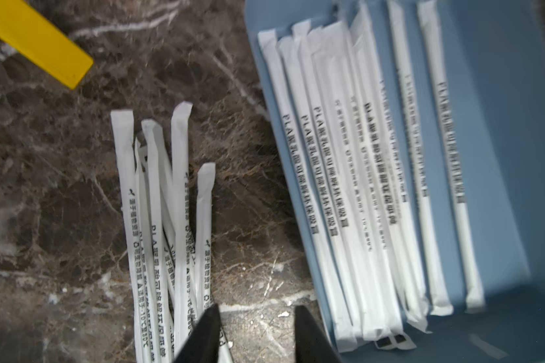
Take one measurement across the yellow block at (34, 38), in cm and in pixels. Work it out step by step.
Physical size ~ 2.9 cm
Opposite edges: (23, 54), (48, 21)
Apparent size = sqrt((48 - 23)**2 + (54 - 21)**2) = 41 px
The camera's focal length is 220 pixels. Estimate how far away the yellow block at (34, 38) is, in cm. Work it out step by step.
Depth = focal length * physical size / apparent size = 220 * 2.9 / 41 = 15.6 cm
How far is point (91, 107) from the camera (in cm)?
18.2
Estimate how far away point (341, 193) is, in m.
0.172
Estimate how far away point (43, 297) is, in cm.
17.4
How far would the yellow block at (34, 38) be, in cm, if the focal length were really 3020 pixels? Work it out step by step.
Depth = focal length * physical size / apparent size = 3020 * 2.9 / 41 = 213.6 cm
